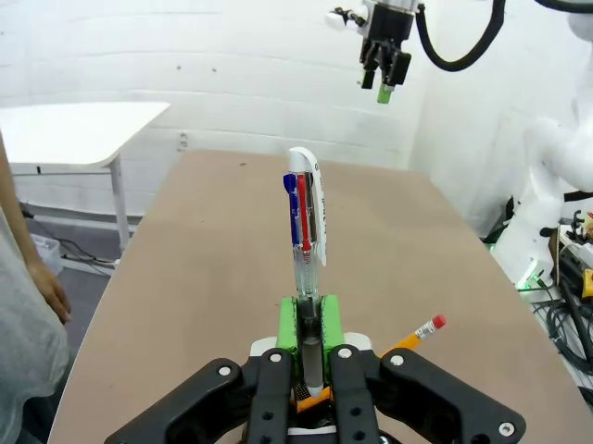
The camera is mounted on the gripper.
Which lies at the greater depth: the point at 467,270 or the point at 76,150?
The point at 76,150 is deeper.
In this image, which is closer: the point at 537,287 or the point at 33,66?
The point at 537,287 is closer.
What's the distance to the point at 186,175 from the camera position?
Roughly 61.5 cm.
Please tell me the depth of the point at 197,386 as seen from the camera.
Roughly 8.9 cm.
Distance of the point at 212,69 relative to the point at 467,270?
About 143.8 cm, straight-line.
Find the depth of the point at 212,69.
Looks like 145.5 cm.
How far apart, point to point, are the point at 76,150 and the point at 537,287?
Roughly 114.2 cm in a straight line.
